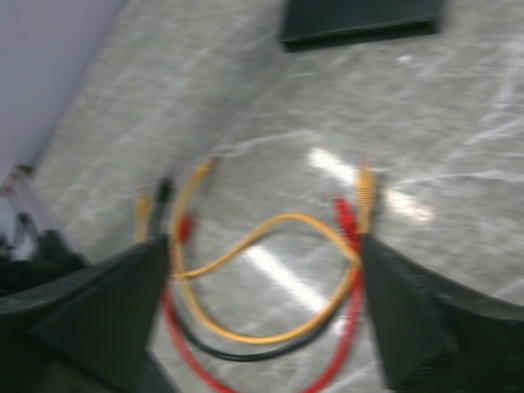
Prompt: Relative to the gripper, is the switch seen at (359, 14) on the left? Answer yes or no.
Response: no

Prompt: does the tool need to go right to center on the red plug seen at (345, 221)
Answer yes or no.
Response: yes

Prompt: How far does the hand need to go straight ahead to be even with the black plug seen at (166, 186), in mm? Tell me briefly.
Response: About 207 millimetres, forward only.

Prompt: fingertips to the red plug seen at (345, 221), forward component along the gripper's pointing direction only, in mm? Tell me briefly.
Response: Approx. 90 millimetres.

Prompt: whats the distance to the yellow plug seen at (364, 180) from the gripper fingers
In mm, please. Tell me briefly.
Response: That's about 164 millimetres.

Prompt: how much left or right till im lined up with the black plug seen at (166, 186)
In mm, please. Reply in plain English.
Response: 132 millimetres left to line up with the black plug seen at (166, 186).

